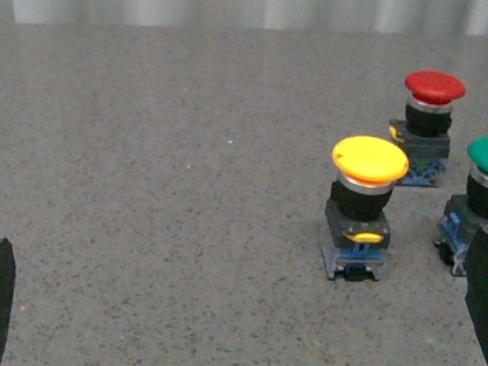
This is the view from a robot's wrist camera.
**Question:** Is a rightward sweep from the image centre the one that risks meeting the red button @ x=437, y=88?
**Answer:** Yes

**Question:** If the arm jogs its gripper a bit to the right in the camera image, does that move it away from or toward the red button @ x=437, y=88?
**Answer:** Toward

